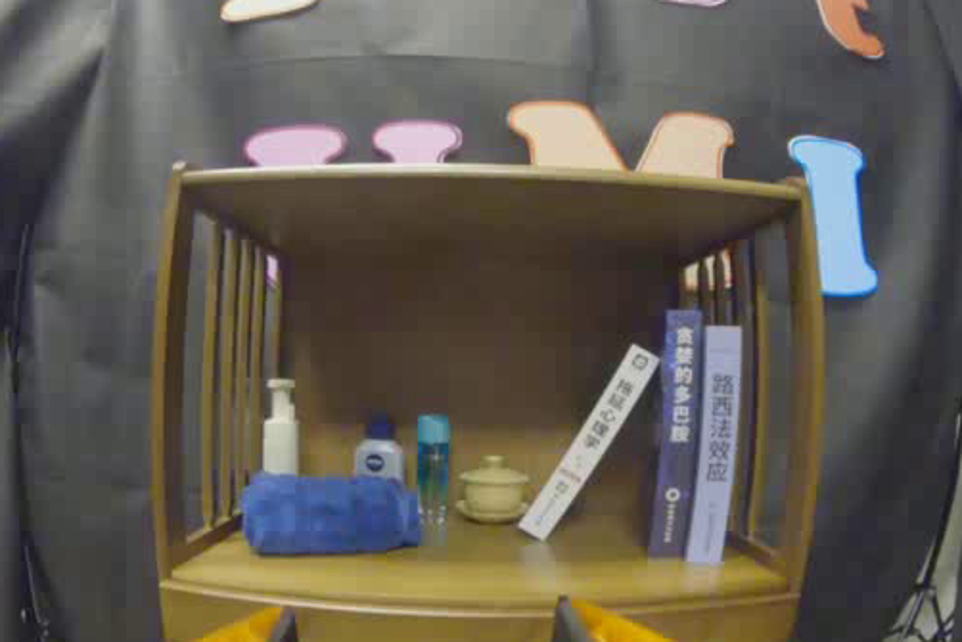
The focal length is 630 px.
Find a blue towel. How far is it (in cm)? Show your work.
Pixel: (303, 512)
Edge pixels: (242, 514), (418, 514)
Size in pixels = 418 - 242 = 176 px
Actual size ≈ 16.8 cm
Depth = focal length × actual size / size in pixels = 630 × 16.8 / 176 = 60.1 cm
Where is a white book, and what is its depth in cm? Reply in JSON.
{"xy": [625, 388], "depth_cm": 62.0}
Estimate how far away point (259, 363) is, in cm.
73.5
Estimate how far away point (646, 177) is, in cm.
48.1
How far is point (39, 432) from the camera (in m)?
0.75
